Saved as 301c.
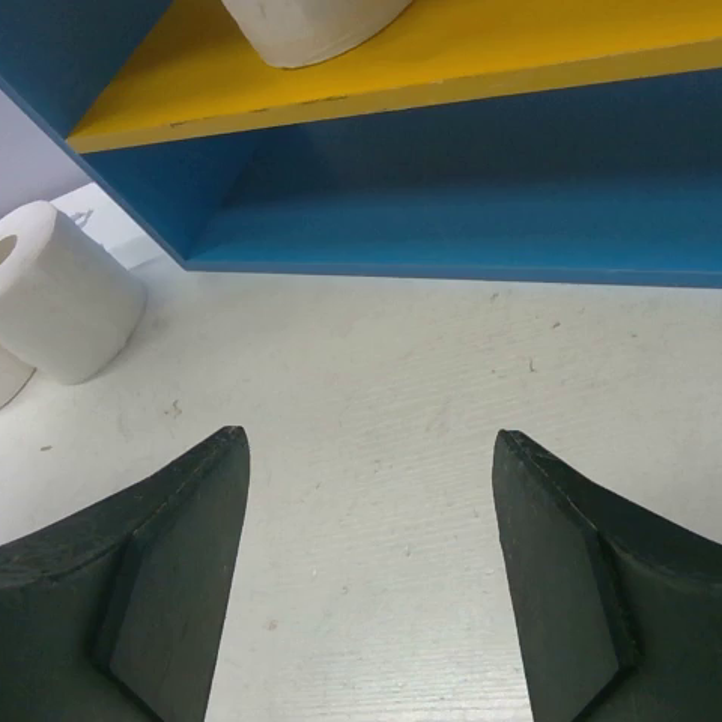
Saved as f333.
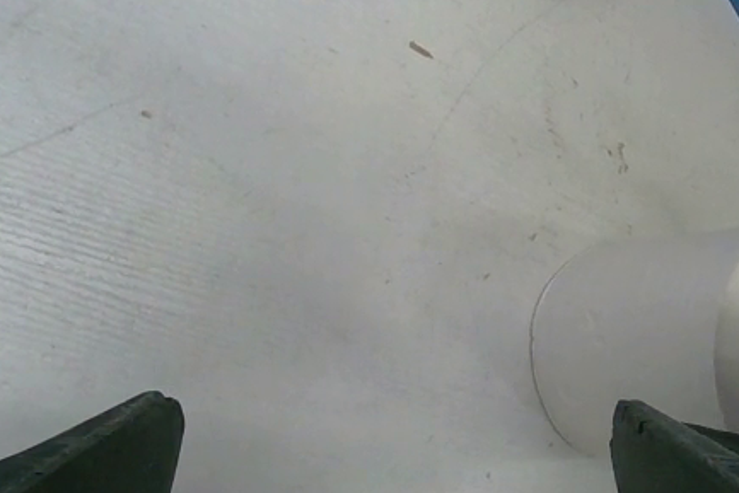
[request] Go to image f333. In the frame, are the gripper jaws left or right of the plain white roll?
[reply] Left.
